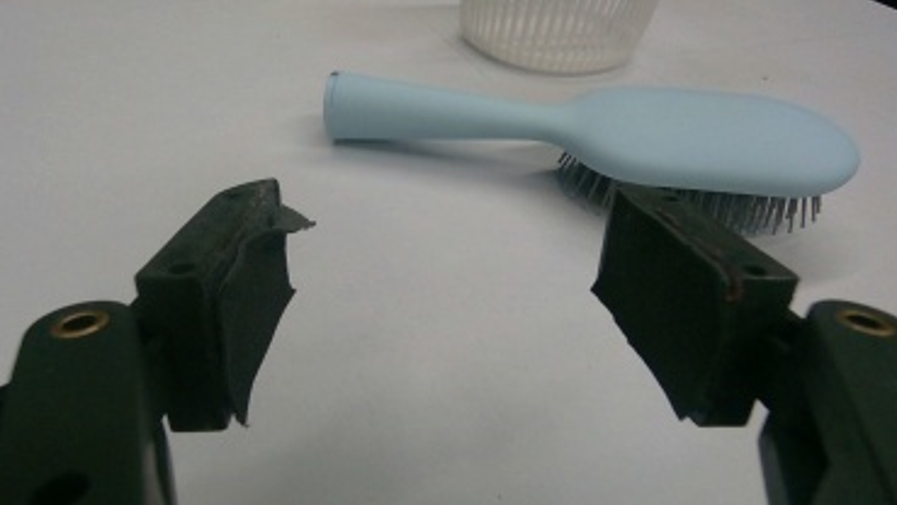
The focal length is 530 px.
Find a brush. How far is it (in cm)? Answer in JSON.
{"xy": [745, 151], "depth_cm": 20.8}
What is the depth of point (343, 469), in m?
0.139
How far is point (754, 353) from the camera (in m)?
0.079
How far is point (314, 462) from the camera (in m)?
0.139
